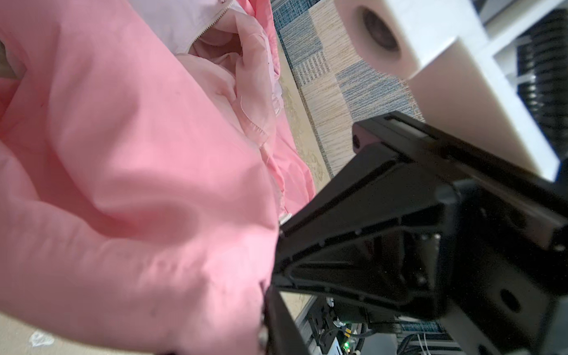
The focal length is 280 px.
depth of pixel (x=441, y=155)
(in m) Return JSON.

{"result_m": 0.128}

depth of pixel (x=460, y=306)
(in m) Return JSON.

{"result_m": 0.130}

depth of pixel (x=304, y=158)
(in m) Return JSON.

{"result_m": 0.732}

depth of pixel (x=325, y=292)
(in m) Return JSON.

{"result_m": 0.135}

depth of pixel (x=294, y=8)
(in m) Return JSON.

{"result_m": 0.866}

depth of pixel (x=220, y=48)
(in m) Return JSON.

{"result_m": 0.466}

